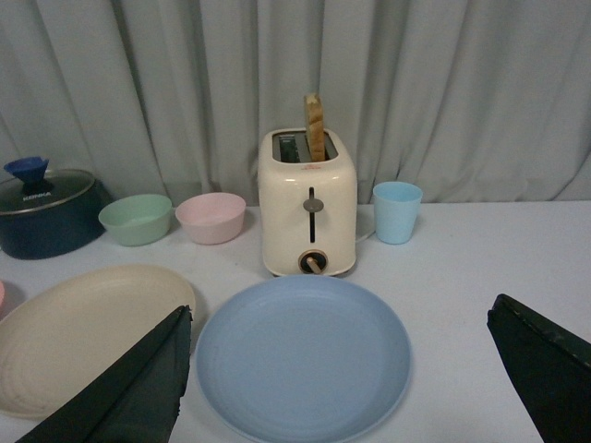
<question>Hey, is the blue plate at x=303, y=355 within 0.5m of your fingertips right now?</question>
<answer>Yep.</answer>
